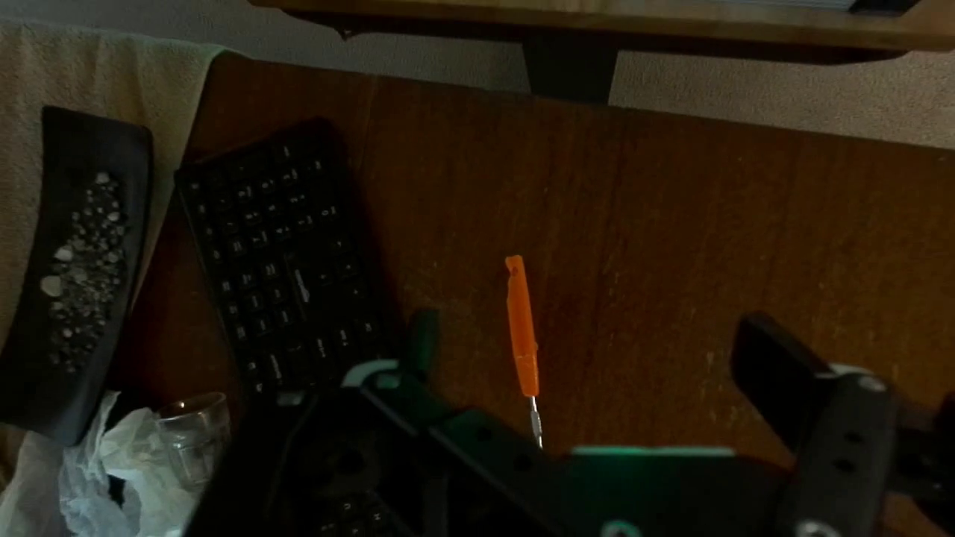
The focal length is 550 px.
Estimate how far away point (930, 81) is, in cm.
104.8
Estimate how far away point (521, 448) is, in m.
0.088
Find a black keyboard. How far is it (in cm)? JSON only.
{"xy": [270, 196], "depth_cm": 43.0}
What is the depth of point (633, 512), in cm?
7.6
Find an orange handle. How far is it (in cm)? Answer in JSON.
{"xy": [518, 297], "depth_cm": 40.4}
